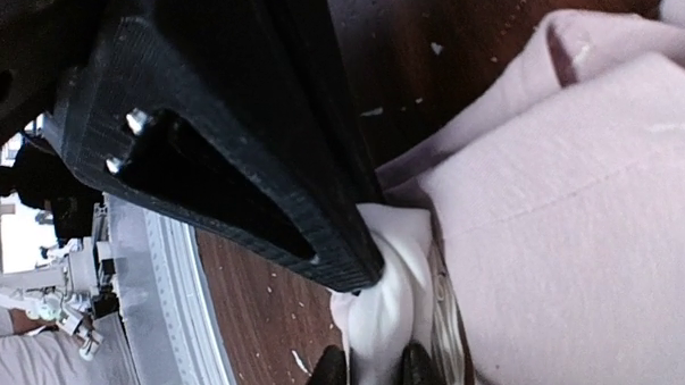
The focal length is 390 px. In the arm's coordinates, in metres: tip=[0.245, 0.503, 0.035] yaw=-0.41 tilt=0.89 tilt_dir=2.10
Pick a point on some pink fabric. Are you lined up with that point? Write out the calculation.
Pink fabric: at (574, 189)
Spot straight below the gripper: (374, 362)
Offset right in the picture ~ 0.046 m
Offset up in the picture ~ 0.045 m
Picture right, in the arm's axes = (cos(yaw), sin(yaw)) = (cos(-0.41), sin(-0.41)) = (0.917, -0.399)
Picture up, in the arm's axes = (-sin(yaw), cos(yaw)) = (0.399, 0.917)
Move = offset right * picture right + offset up * picture up = 0.046 * (0.917, -0.399) + 0.045 * (0.399, 0.917) = (0.060, 0.023) m
Target = tip + move = (0.245, 0.503) + (0.060, 0.023) = (0.305, 0.526) m
Length of the move = sqrt(0.060**2 + 0.023**2) = 0.064 m
Lined up (within 0.02 m)? 0.064 >= 0.02, so no
